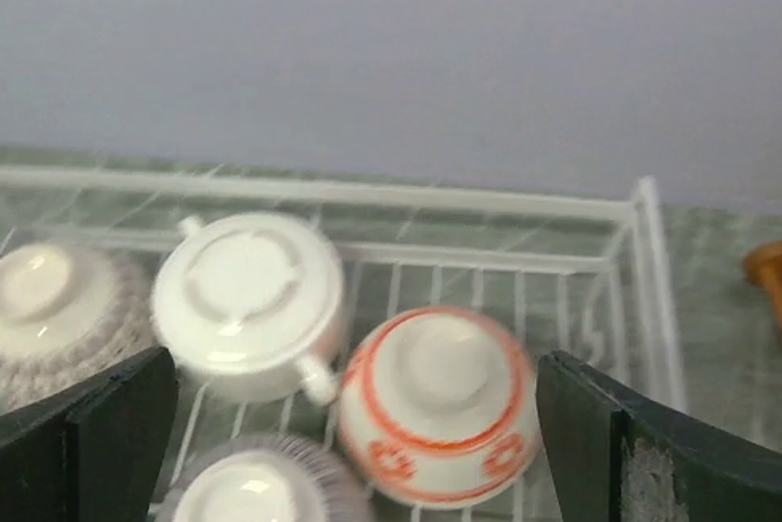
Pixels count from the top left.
<question>Not the length, the width: how wide is the bowl at [248, 294] (cm)?</question>
<answer>The bowl at [248, 294] measures 10.6cm across.</answer>
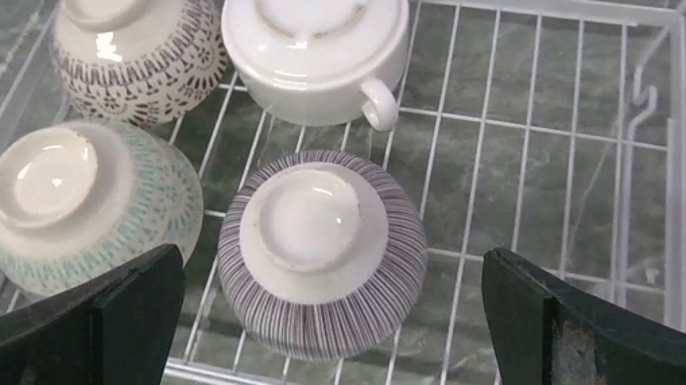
<question>Not the length, the width: how wide is the striped bowl at [322, 237] (cm)?</question>
<answer>The striped bowl at [322, 237] measures 10.4cm across.</answer>
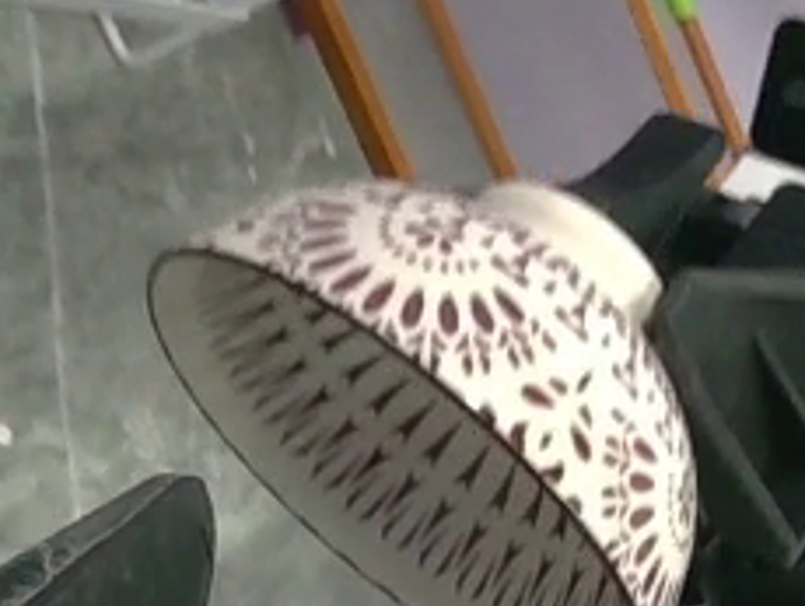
<question>Not the length, the width: how wide is the patterned bowl at [428, 366] (cm)?</question>
<answer>The patterned bowl at [428, 366] measures 9.0cm across.</answer>
